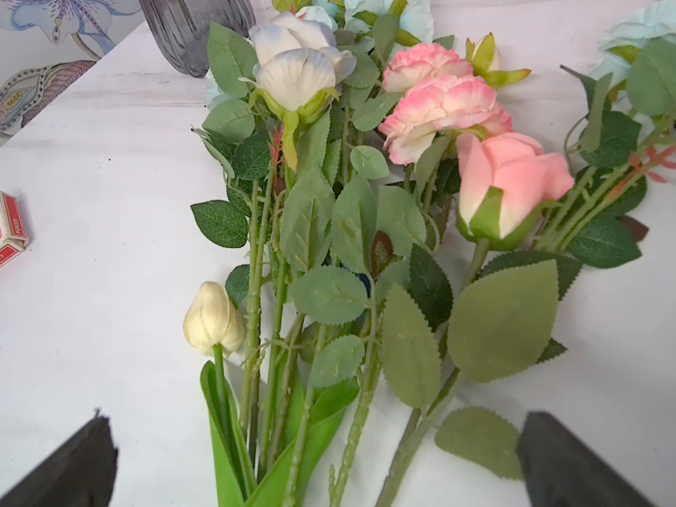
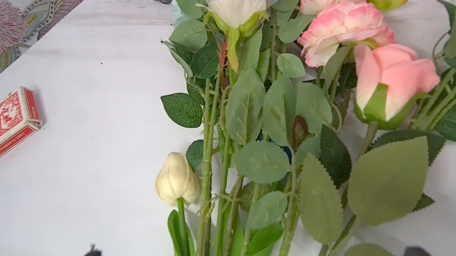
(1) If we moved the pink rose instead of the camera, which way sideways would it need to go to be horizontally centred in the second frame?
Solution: left
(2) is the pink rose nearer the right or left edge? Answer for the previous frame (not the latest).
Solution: right
